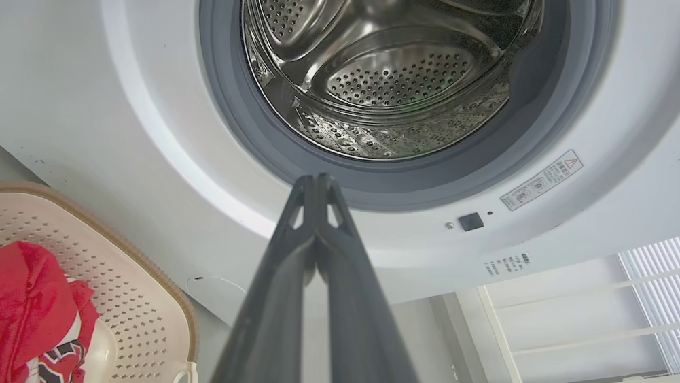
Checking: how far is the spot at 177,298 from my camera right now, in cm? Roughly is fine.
around 41 cm
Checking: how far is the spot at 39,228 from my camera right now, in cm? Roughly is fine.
around 35 cm
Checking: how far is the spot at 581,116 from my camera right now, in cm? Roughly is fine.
around 30 cm
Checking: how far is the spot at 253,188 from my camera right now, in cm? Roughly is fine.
around 40 cm
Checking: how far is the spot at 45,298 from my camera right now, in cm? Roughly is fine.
around 33 cm
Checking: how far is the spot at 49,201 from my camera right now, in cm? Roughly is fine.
around 32 cm
